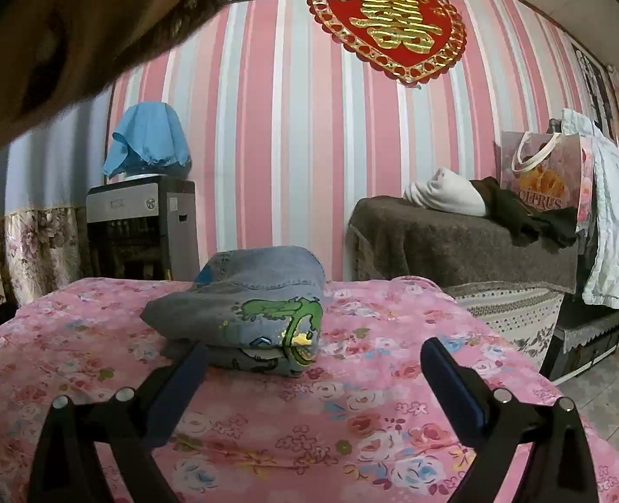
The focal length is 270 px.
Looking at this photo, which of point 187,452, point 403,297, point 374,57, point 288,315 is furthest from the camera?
point 374,57

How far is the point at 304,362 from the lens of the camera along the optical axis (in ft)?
0.856

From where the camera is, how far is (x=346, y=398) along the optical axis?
22.8 centimetres

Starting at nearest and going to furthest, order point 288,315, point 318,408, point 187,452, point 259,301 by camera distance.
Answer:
1. point 187,452
2. point 318,408
3. point 288,315
4. point 259,301

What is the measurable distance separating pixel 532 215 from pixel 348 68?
0.907 m

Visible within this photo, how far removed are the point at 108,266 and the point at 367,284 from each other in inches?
35.66

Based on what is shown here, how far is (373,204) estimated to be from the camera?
0.869 m

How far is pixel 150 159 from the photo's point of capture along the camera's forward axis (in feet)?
2.486

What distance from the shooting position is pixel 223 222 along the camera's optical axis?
41.67 inches

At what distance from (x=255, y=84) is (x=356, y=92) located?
1.394 feet

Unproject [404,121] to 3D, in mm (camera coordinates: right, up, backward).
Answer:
(400, 553, -981)

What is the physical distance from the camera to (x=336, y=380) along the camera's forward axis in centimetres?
25.9

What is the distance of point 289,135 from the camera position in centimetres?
99.2

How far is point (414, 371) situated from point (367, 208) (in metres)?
0.653

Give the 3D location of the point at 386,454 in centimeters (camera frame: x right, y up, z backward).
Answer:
(5.9, -15.4, -15.2)

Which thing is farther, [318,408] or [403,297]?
[403,297]

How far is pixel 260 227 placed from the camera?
1063 millimetres

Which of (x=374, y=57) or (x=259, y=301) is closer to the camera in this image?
(x=259, y=301)

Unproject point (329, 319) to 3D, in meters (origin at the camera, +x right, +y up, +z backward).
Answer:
(0.032, -0.109, -0.418)

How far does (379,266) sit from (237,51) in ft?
3.577

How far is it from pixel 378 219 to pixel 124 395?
0.697m

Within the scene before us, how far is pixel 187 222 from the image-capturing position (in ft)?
3.169
